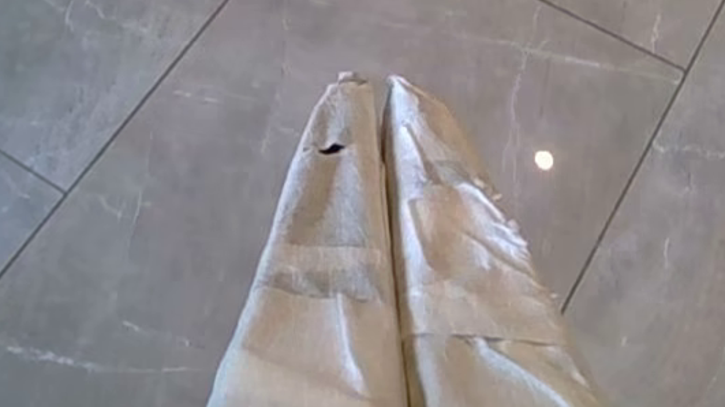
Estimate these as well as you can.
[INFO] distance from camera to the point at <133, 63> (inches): 32
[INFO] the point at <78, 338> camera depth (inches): 28
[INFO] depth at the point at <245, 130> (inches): 31
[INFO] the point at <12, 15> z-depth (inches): 33
